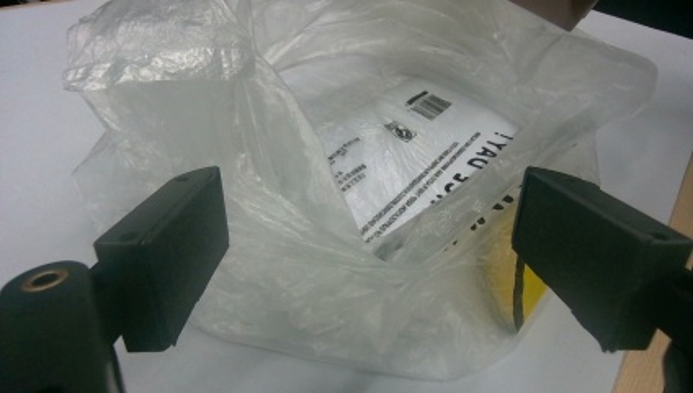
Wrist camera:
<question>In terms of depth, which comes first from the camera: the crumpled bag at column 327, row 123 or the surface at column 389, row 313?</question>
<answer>the surface at column 389, row 313</answer>
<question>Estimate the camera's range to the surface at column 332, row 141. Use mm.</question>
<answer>About 240 millimetres.</answer>
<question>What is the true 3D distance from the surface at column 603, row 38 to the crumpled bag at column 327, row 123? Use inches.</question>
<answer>My estimate is 16.6 inches.</answer>
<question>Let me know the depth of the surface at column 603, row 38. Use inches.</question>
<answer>The camera is 17.7 inches from the surface at column 603, row 38.</answer>
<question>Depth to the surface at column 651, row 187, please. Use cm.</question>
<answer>It's 25.3 centimetres away.</answer>
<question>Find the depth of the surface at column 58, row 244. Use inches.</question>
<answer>6.5 inches, roughly.</answer>
